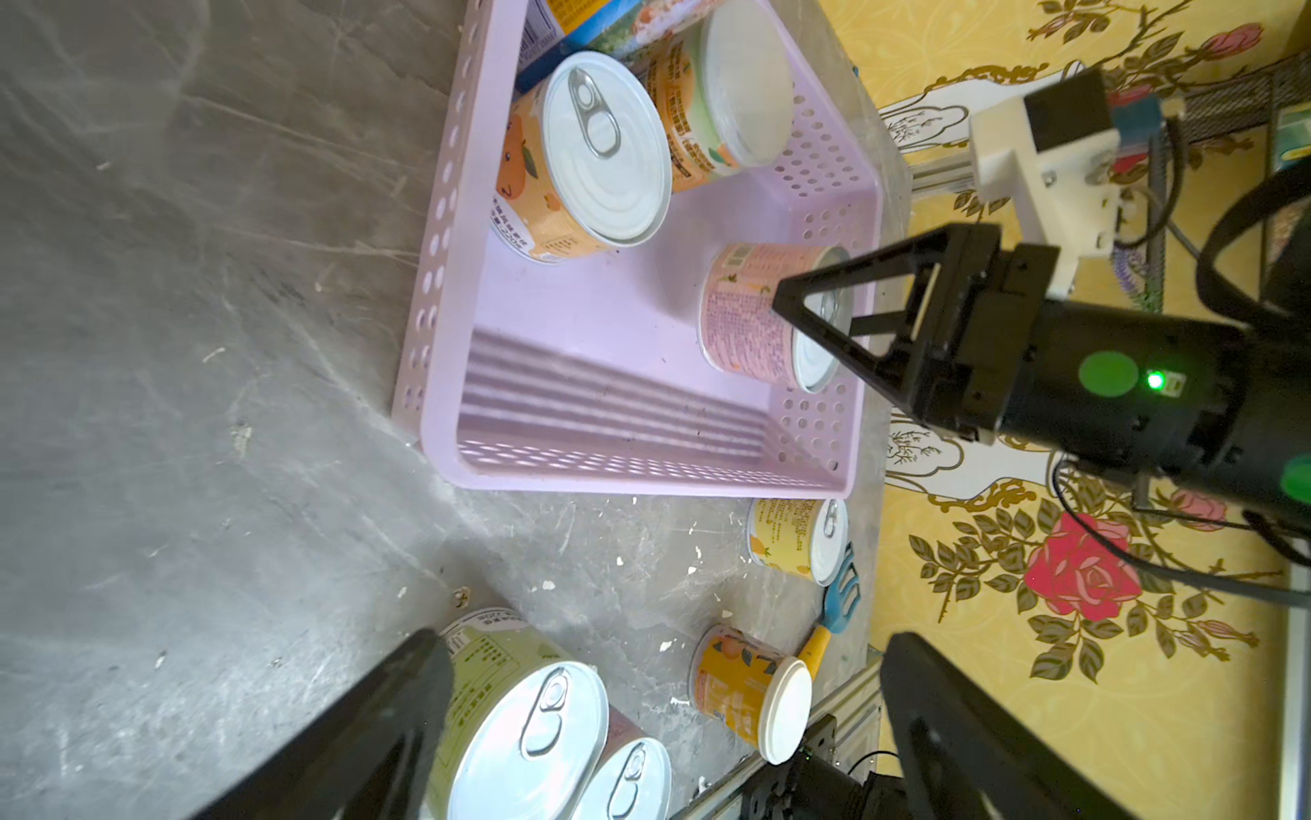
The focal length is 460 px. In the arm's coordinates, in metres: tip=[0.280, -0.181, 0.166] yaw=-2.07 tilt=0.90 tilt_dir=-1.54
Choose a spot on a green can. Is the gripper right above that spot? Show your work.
Green can: at (521, 744)
Spot straight below the gripper: (394, 503)
Gap right in the picture ~ 0.025 m
Gap up in the picture ~ -0.088 m
Picture right, in the arm's axes = (cos(yaw), sin(yaw)) = (cos(-2.07), sin(-2.07)) = (-0.479, -0.878)
Picture up, in the arm's axes = (-sin(yaw), cos(yaw)) = (0.878, -0.479)
Move = gap right * picture right + gap up * picture up = 0.025 * (-0.479, -0.878) + (-0.088) * (0.878, -0.479) = (-0.089, 0.020) m
Target = tip + move = (0.280, -0.181) + (-0.089, 0.020) = (0.191, -0.161) m
Distance to move = sqrt((-0.089)**2 + 0.020**2) = 0.091 m
Lined up (within 0.02 m)? 0.091 >= 0.02, so no
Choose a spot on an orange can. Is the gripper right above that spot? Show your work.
Orange can: at (748, 685)
Spot straight below the gripper: (394, 503)
Gap right in the picture ~ 0.213 m
Gap up in the picture ~ -0.161 m
Picture right, in the arm's axes = (cos(yaw), sin(yaw)) = (cos(-2.07), sin(-2.07)) = (-0.479, -0.878)
Picture up, in the arm's axes = (-sin(yaw), cos(yaw)) = (0.878, -0.479)
Move = gap right * picture right + gap up * picture up = 0.213 * (-0.479, -0.878) + (-0.161) * (0.878, -0.479) = (-0.243, -0.110) m
Target = tip + move = (0.280, -0.181) + (-0.243, -0.110) = (0.037, -0.291) m
Distance to move = sqrt((-0.243)**2 + (-0.110)**2) = 0.267 m
Lined up (within 0.02 m)? 0.267 >= 0.02, so no
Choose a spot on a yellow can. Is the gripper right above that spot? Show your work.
Yellow can: at (799, 531)
Spot straight below the gripper: (394, 503)
Gap right in the picture ~ 0.289 m
Gap up in the picture ~ -0.073 m
Picture right, in the arm's axes = (cos(yaw), sin(yaw)) = (cos(-2.07), sin(-2.07)) = (-0.479, -0.878)
Picture up, in the arm's axes = (-sin(yaw), cos(yaw)) = (0.878, -0.479)
Move = gap right * picture right + gap up * picture up = 0.289 * (-0.479, -0.878) + (-0.073) * (0.878, -0.479) = (-0.203, -0.219) m
Target = tip + move = (0.280, -0.181) + (-0.203, -0.219) = (0.077, -0.400) m
Distance to move = sqrt((-0.203)**2 + (-0.219)**2) = 0.299 m
Lined up (within 0.02 m)? 0.299 >= 0.02, so no
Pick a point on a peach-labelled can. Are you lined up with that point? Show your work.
Peach-labelled can: at (753, 346)
Spot straight below the gripper: (394, 503)
Gap right in the picture ~ 0.155 m
Gap up in the picture ~ 0.067 m
Picture right, in the arm's axes = (cos(yaw), sin(yaw)) = (cos(-2.07), sin(-2.07)) = (-0.479, -0.878)
Picture up, in the arm's axes = (-sin(yaw), cos(yaw)) = (0.878, -0.479)
Move = gap right * picture right + gap up * picture up = 0.155 * (-0.479, -0.878) + 0.067 * (0.878, -0.479) = (-0.015, -0.168) m
Target = tip + move = (0.280, -0.181) + (-0.015, -0.168) = (0.265, -0.349) m
Distance to move = sqrt((-0.015)**2 + (-0.168)**2) = 0.169 m
Lined up (within 0.02 m)? 0.169 >= 0.02, so no
